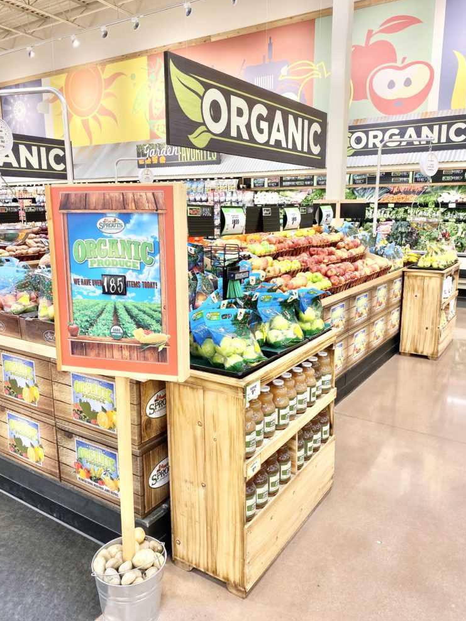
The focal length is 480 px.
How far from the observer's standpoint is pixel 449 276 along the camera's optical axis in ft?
18.4

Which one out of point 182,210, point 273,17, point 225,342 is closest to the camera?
point 182,210

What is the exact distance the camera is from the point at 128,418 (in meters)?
1.75

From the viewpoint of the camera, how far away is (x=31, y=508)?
2711mm

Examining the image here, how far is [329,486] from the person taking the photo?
279 cm

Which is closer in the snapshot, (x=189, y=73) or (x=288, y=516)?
(x=288, y=516)

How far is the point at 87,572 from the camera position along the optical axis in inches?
86.5

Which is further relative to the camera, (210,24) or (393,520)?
(210,24)

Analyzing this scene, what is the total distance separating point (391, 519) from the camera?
101 inches

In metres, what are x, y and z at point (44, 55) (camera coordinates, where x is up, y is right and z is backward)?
(7.76, -5.74, -14.64)

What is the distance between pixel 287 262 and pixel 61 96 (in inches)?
84.6

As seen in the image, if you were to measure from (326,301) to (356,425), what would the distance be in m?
0.99

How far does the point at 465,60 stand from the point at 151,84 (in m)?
7.42

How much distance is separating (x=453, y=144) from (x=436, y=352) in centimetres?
411

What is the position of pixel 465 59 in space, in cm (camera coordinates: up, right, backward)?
(451, 416, -857)

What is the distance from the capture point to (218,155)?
11810 mm

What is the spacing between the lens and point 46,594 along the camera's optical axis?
2074 mm

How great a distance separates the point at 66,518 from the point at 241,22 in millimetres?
11128

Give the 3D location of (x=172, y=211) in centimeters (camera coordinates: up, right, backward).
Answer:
(30, -18, -147)

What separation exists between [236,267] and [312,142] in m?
3.85

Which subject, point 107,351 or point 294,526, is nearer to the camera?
point 107,351

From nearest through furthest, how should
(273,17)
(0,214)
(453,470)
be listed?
1. (453,470)
2. (0,214)
3. (273,17)

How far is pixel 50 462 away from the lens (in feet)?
8.47
